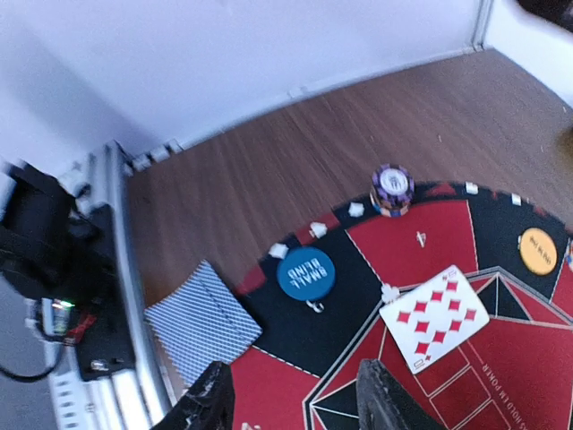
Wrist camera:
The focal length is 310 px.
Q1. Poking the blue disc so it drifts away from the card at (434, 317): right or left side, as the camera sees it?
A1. right

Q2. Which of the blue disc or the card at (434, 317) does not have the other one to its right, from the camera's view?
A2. the card

